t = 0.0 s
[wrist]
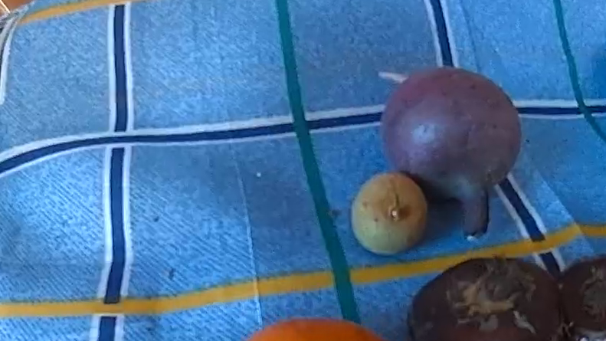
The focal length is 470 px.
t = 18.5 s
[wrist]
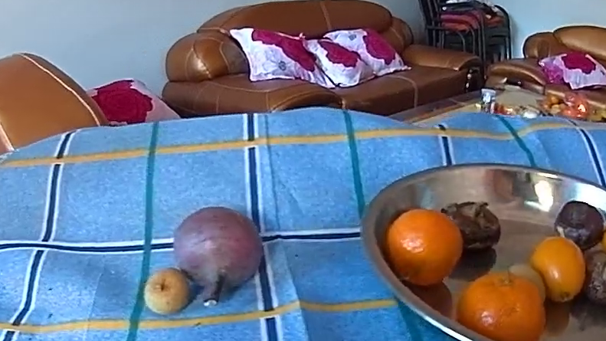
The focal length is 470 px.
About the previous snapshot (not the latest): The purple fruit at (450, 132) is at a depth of 141 mm.
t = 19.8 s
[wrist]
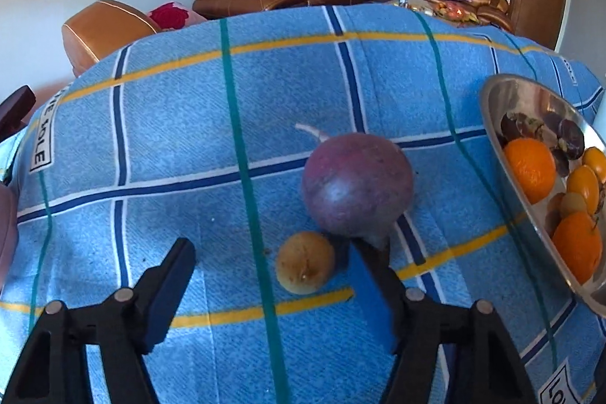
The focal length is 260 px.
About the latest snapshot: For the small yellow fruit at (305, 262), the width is 28 mm.
